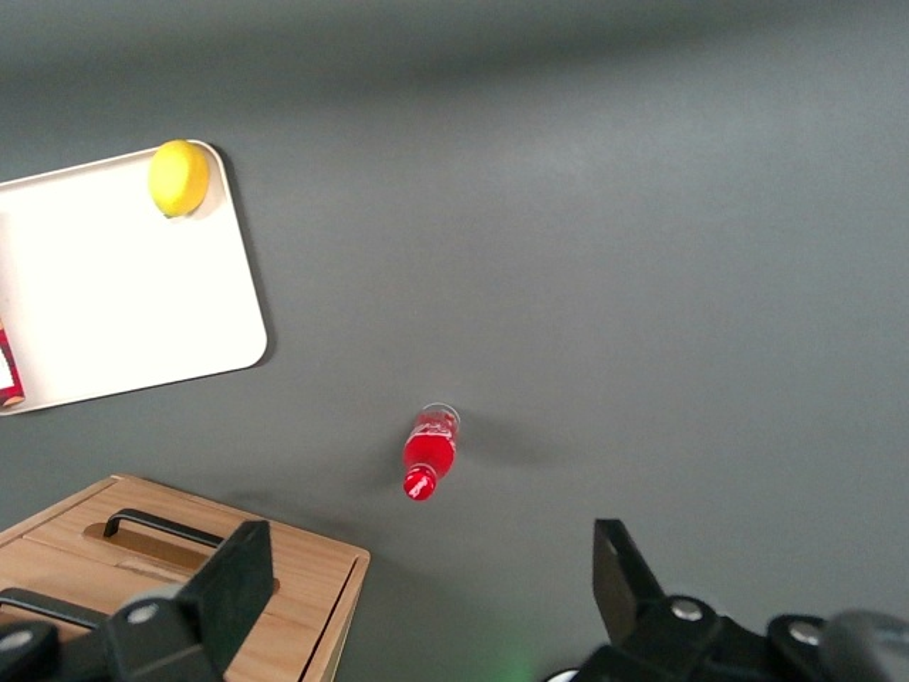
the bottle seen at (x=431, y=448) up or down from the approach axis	down
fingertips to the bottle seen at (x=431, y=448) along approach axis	38.3 cm
